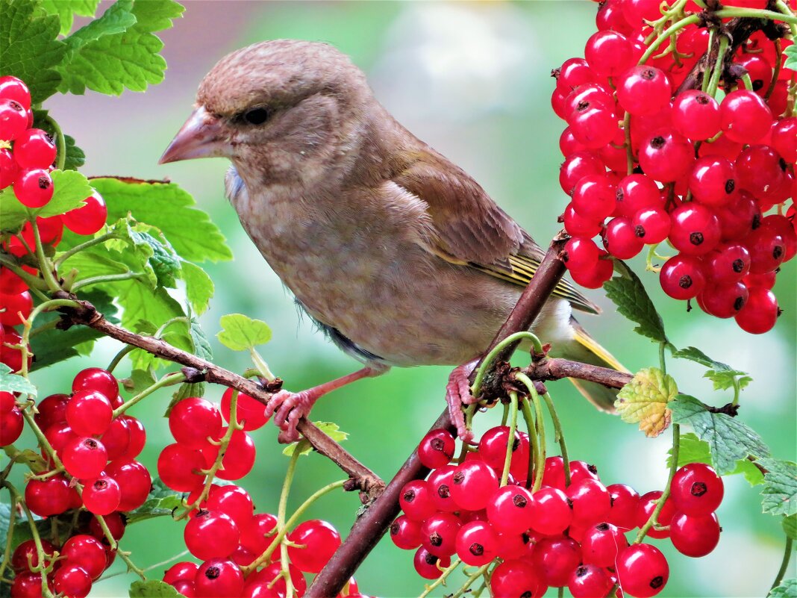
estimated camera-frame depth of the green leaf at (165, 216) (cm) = 29
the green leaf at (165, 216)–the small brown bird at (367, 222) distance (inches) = 3
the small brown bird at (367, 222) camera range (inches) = 14
